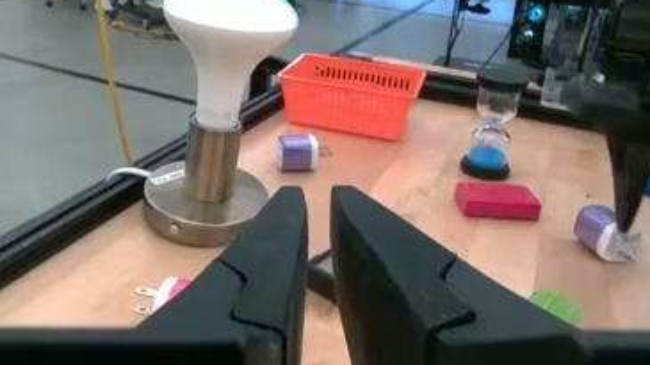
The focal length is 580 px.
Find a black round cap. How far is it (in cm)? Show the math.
Pixel: (503, 79)
Edge pixels: (478, 79), (528, 79)
Apparent span = 528 - 478 = 50 px
True span ~ 4.4 cm
Depth = focal length * true span / apparent span = 580 * 4.4 / 50 = 51.0 cm
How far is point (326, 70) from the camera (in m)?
0.728
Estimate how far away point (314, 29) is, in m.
3.798
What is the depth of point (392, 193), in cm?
51.3
